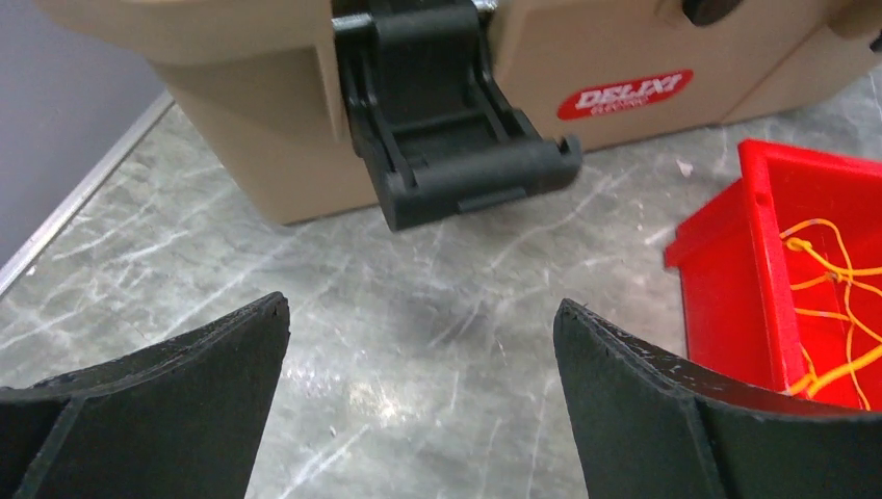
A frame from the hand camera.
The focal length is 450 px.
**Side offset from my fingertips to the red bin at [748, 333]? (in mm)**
146 millimetres to the right.

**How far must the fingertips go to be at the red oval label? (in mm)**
Roughly 167 millimetres.

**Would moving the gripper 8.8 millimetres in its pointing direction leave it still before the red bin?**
Yes.

